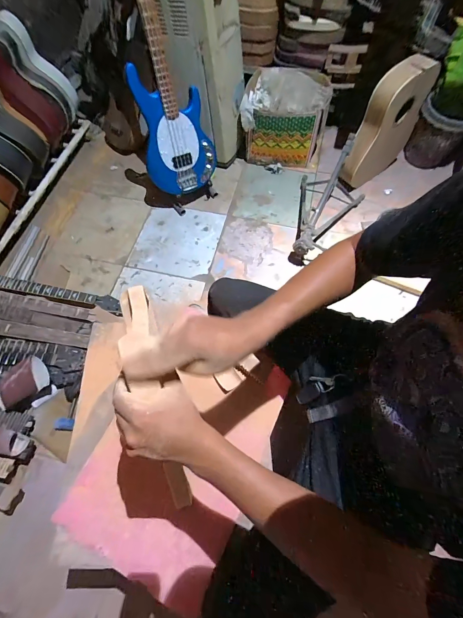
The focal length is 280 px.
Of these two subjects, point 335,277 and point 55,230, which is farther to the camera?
point 55,230

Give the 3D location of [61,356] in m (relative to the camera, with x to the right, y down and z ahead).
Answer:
(-0.634, 0.176, 1.065)

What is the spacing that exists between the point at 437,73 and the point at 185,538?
176.6 cm

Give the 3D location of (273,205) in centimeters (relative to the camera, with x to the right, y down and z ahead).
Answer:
(21.0, -51.8, 140.6)

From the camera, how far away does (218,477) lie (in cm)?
33.7

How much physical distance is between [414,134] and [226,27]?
3.251 ft

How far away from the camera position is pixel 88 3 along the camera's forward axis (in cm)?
133.6

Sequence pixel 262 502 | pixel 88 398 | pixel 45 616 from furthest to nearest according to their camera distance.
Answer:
pixel 45 616 > pixel 88 398 > pixel 262 502

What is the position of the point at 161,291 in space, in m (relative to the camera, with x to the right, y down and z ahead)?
(-0.305, -0.079, 1.236)

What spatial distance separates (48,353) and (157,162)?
913mm

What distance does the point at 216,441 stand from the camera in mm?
345

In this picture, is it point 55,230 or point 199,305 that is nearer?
point 199,305

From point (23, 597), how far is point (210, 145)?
175.3 centimetres

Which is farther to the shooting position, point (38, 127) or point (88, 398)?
point (38, 127)

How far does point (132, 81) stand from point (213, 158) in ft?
1.43

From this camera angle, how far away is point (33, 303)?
114.9cm

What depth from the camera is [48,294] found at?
1186 millimetres

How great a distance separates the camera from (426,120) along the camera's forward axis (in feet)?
4.33

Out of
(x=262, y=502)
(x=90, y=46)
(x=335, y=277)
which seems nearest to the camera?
(x=262, y=502)

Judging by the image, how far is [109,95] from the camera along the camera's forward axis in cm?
158.9

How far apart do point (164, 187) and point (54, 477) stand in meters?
1.23

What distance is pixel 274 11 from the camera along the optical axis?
50.69 inches

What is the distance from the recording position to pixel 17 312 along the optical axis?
1134 millimetres
